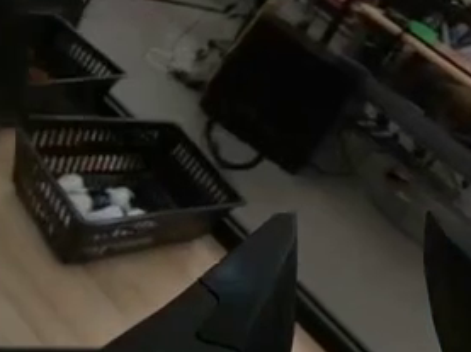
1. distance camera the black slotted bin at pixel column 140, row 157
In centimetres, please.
49.7 cm.
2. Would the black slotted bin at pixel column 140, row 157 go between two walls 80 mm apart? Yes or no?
No.
